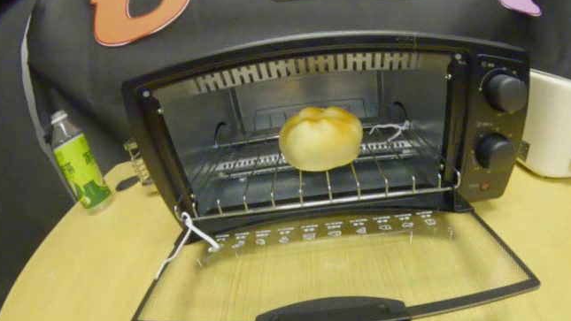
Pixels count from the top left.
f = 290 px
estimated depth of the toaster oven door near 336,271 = 22 centimeters
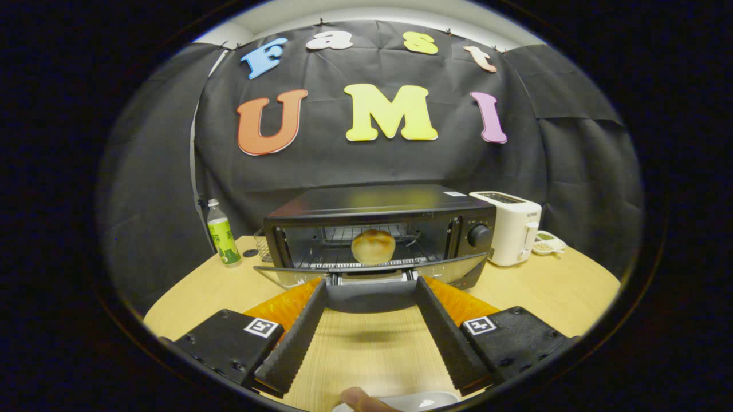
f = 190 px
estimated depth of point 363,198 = 30 centimeters
